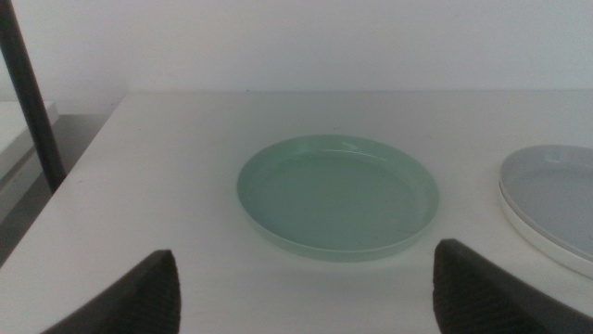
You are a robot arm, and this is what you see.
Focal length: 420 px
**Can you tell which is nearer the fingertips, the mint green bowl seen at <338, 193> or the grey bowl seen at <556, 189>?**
the mint green bowl

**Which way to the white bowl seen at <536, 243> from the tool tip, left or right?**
right

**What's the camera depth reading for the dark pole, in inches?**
14.7 inches

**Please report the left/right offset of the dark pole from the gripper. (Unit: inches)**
left 9.4 inches

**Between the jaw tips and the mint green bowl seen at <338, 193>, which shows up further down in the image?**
the jaw tips

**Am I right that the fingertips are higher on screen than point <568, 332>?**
yep

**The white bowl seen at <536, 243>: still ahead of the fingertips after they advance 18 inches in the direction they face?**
nope

